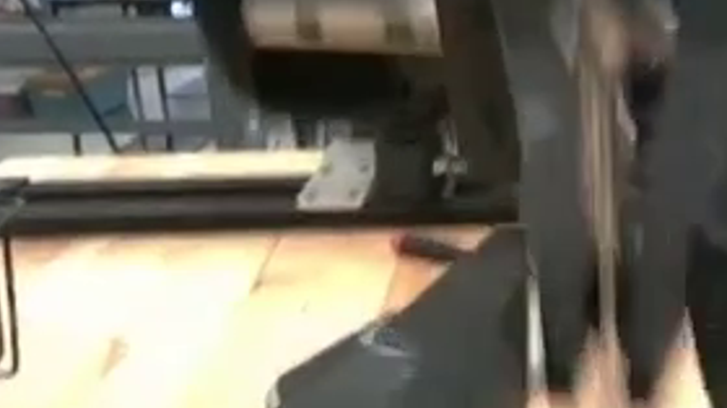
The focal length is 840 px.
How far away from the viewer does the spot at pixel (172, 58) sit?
2157 millimeters.

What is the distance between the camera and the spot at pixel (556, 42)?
141 millimeters.

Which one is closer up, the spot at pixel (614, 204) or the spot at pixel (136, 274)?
The spot at pixel (614, 204).

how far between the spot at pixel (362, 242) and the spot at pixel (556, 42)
501 millimeters.

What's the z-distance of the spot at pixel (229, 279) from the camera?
608 millimeters.

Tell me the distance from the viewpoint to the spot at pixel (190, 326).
555 millimeters.

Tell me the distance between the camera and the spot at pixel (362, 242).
637 millimeters.

